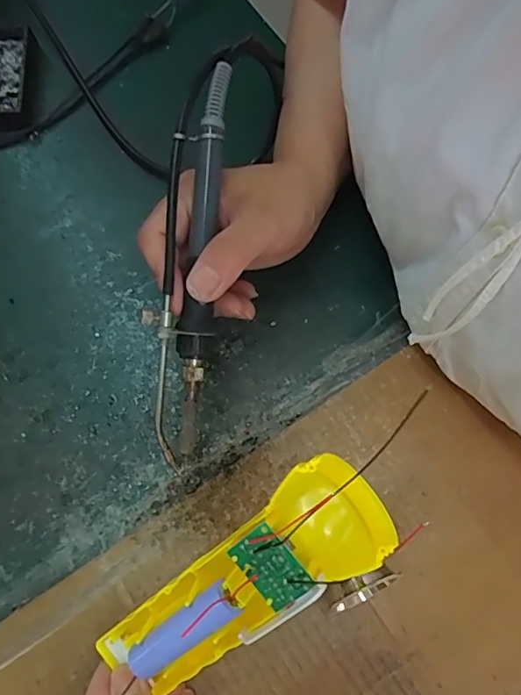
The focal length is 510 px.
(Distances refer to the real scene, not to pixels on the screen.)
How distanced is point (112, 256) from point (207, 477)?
156 mm

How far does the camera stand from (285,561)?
210 millimetres

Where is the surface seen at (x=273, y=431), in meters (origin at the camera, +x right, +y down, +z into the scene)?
(0.008, 0.051, 0.301)

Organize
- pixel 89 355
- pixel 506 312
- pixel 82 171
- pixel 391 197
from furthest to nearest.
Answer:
pixel 82 171
pixel 89 355
pixel 391 197
pixel 506 312

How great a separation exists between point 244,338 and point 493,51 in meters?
0.19

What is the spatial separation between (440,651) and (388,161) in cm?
25.6

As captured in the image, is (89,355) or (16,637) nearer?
(16,637)

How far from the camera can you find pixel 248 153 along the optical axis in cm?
33.0

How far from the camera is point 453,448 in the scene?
11.48 inches

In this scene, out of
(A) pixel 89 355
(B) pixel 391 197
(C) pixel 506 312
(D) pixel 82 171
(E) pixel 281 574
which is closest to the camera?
(E) pixel 281 574

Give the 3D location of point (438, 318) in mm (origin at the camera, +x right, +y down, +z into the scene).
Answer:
(92, -14, 265)

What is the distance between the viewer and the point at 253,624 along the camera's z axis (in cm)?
21.9

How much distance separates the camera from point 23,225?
331mm

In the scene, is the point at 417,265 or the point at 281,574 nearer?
the point at 281,574

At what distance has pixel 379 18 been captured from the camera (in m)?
0.24

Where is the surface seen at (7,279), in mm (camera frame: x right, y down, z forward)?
(-159, -42, 322)

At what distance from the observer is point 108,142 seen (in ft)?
1.18

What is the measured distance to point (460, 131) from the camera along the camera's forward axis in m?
0.21

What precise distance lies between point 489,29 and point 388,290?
15.2cm

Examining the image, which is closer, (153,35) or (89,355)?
(89,355)

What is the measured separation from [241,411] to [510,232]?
0.17 metres

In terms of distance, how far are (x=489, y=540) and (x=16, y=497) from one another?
0.27m

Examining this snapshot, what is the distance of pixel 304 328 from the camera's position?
0.33 m
